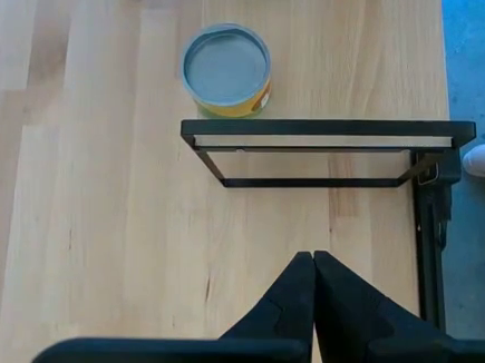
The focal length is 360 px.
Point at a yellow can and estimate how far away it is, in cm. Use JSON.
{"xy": [225, 56], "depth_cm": 26.3}
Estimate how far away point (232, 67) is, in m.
0.261
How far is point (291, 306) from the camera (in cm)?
6.9
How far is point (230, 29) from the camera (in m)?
0.261
